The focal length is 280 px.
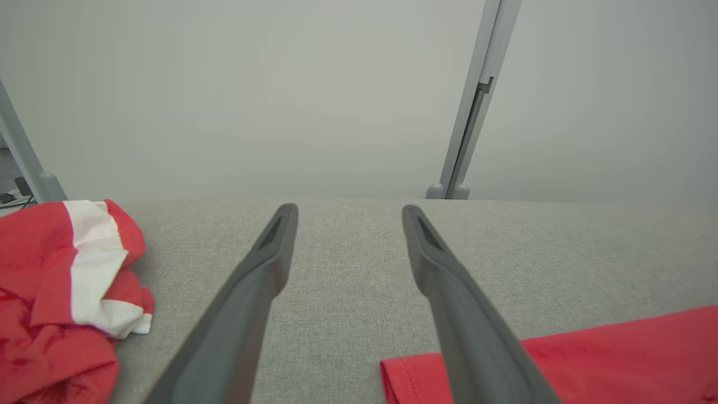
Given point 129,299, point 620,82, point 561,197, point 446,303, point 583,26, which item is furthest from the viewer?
point 561,197

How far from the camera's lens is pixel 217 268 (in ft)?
0.843

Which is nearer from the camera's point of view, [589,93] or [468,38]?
[468,38]

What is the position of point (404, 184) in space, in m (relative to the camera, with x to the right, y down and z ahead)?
(0.121, -0.026, 0.701)

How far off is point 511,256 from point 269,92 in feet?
1.714

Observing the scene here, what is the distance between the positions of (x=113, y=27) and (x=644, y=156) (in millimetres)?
1253

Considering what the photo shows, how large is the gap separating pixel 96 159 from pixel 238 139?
13.63 inches

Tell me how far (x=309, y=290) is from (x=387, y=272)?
0.075 metres

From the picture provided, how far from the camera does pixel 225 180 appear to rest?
66.6 cm

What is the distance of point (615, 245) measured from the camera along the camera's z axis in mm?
324

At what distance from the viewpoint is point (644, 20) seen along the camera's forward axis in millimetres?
520

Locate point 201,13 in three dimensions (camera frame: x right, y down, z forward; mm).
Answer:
(-284, -332, 486)

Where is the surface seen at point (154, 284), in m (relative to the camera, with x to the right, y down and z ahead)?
(-0.179, 0.079, 0.237)

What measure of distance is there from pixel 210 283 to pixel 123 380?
0.086 meters

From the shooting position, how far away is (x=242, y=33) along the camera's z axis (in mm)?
507

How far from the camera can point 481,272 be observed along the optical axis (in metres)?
0.267

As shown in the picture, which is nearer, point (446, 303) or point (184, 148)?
point (446, 303)

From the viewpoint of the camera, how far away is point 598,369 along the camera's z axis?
174 mm

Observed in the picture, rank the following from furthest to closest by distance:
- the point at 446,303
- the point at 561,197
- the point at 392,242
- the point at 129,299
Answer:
1. the point at 561,197
2. the point at 392,242
3. the point at 129,299
4. the point at 446,303

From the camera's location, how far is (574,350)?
193mm

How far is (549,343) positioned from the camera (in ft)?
0.646

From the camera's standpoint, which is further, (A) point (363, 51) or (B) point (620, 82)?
(B) point (620, 82)

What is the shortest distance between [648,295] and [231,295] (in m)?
0.375
